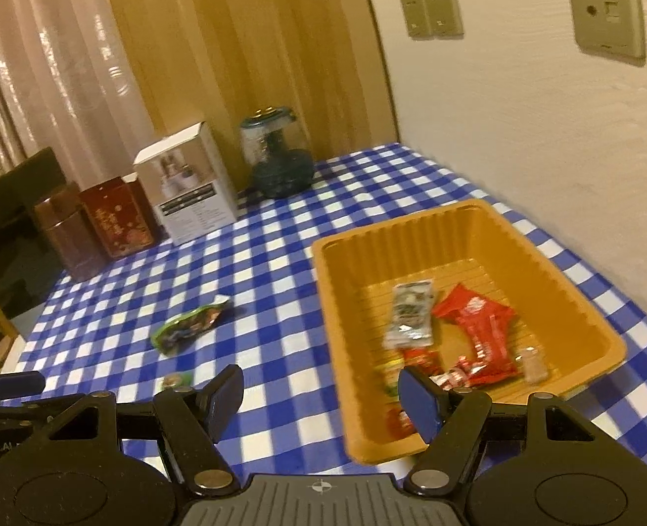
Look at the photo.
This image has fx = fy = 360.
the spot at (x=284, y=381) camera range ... 34.5 cm
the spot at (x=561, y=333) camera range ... 26.5 cm
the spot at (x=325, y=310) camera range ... 32.0 cm
